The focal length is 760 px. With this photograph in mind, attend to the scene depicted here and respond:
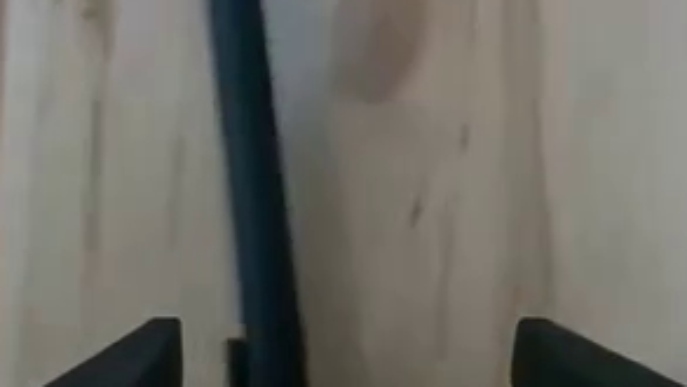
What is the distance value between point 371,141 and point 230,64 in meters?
0.03

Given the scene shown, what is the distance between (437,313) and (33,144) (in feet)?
0.26

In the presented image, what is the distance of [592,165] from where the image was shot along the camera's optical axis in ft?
0.47

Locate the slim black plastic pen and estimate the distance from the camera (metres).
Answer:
(252,200), 0.129 metres

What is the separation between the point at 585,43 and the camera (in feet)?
0.48

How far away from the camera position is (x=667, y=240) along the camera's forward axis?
0.14 metres

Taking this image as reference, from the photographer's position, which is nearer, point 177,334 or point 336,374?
point 177,334

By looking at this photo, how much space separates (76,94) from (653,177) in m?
0.11

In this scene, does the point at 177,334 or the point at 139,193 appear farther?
the point at 139,193

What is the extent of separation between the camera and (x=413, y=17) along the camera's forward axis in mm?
142

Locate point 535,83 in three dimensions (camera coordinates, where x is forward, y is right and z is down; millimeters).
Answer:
(144, 35, -20)

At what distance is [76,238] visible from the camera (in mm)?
130

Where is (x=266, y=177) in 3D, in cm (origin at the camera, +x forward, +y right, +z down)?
(13.0, -1.3, -0.3)

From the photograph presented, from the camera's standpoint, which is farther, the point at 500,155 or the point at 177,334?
the point at 500,155

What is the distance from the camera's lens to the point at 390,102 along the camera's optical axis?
14.0 cm

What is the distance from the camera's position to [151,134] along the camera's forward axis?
134 mm

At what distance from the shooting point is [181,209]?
0.13 meters

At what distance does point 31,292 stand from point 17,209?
1.5 cm
